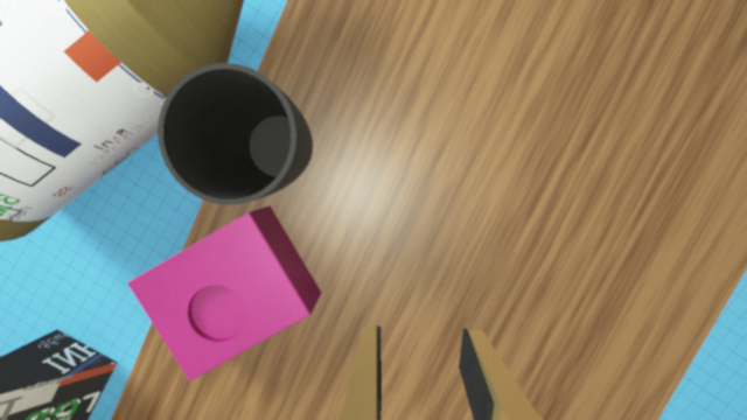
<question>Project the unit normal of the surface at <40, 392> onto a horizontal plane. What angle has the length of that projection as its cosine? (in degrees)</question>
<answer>22</answer>
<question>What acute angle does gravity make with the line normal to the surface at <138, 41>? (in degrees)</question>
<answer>38</answer>
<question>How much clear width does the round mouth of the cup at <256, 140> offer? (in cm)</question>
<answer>4</answer>
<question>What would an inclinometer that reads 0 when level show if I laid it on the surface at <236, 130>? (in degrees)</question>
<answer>81</answer>
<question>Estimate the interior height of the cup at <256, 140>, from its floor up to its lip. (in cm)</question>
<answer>7</answer>
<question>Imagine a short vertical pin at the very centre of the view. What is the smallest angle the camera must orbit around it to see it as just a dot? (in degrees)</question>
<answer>6</answer>
